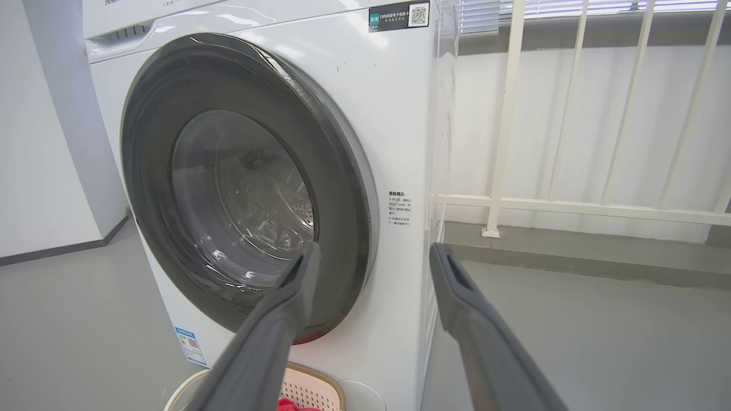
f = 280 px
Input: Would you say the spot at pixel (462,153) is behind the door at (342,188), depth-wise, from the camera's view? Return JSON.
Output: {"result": true}
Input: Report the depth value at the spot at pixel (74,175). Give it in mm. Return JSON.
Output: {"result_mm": 1241}
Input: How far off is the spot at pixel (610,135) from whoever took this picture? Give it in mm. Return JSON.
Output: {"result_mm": 1013}
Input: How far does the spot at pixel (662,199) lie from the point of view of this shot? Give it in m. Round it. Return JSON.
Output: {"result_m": 0.99}
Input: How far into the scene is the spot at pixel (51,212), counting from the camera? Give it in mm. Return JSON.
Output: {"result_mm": 1272}
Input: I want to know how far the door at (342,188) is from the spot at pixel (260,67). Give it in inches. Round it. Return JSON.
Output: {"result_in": 7}
